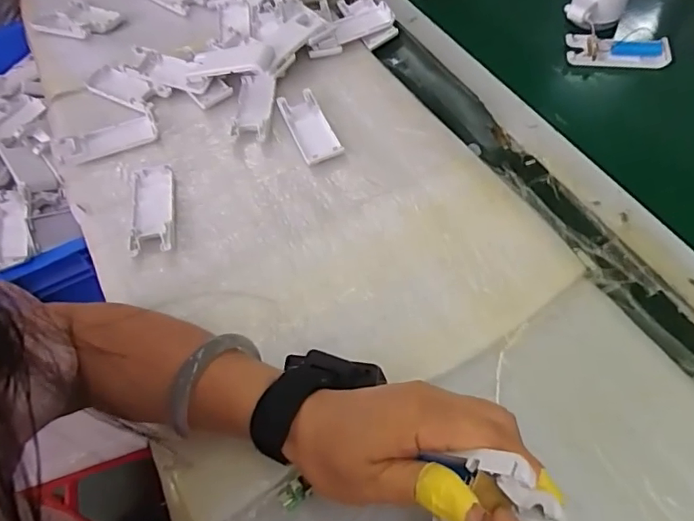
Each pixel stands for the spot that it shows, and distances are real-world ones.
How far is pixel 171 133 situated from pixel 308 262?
0.785 feet

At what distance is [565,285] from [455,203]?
116mm

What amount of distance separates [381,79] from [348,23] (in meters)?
0.10

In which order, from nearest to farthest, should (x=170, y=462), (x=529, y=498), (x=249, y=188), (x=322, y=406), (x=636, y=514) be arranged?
1. (x=529, y=498)
2. (x=322, y=406)
3. (x=636, y=514)
4. (x=170, y=462)
5. (x=249, y=188)

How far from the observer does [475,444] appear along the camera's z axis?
250 millimetres

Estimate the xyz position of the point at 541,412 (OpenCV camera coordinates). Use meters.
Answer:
(0.138, 0.107, 0.374)

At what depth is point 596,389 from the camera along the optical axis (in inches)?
14.95

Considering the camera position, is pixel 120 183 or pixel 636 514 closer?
pixel 636 514

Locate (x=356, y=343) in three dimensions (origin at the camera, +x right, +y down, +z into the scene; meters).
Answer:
(0.007, 0.063, 0.397)

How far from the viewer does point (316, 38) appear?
59.5 centimetres

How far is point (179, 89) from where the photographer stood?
593mm

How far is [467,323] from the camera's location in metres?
0.41

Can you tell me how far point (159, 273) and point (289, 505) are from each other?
22.8cm

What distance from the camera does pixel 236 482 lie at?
0.36 m

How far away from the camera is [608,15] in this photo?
1.949ft

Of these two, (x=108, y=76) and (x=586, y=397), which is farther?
(x=108, y=76)

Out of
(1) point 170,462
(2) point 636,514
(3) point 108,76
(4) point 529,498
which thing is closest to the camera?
(4) point 529,498

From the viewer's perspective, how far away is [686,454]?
0.35 m

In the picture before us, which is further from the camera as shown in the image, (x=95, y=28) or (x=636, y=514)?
(x=95, y=28)

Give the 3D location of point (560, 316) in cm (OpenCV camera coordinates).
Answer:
(16.4, 4.3, 40.5)

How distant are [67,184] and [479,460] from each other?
19.13 inches

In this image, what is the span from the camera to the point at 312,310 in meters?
0.42

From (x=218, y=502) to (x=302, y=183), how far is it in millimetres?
289
